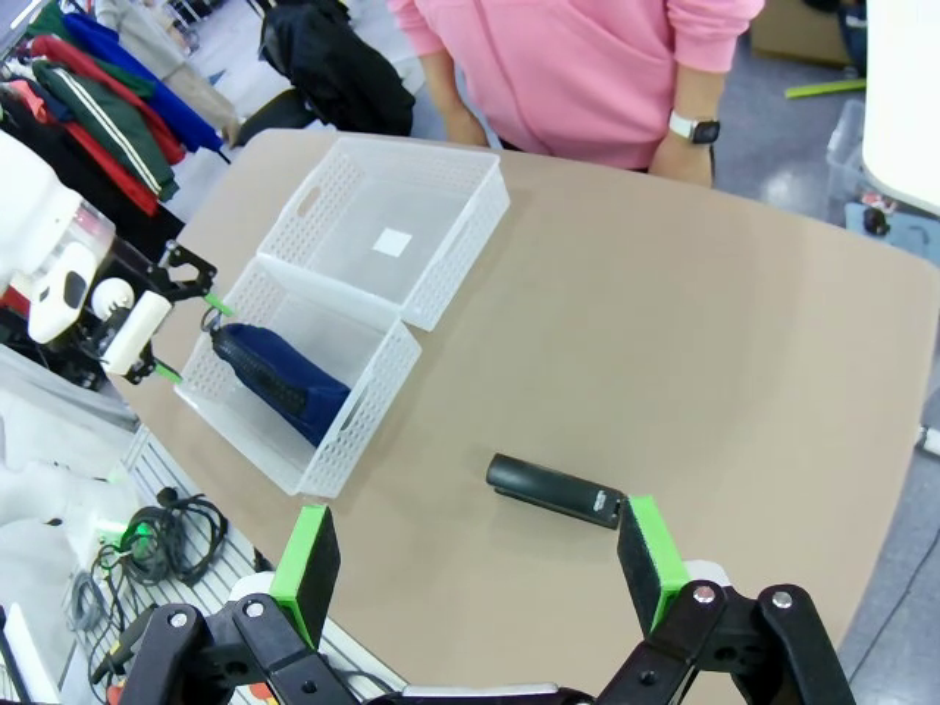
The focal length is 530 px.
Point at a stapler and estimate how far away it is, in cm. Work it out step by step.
Pixel: (555, 491)
Edge pixels: (549, 508), (560, 472)
Size in pixels = sqrt((560 - 549)^2 + (508 - 472)^2) = 38 px
Real size ≈ 3.2 cm
Depth = focal length * real size / size in pixels = 530 * 3.2 / 38 = 44.6 cm
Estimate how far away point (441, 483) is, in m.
0.517
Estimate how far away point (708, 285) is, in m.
0.488
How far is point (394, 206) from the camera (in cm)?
71.1
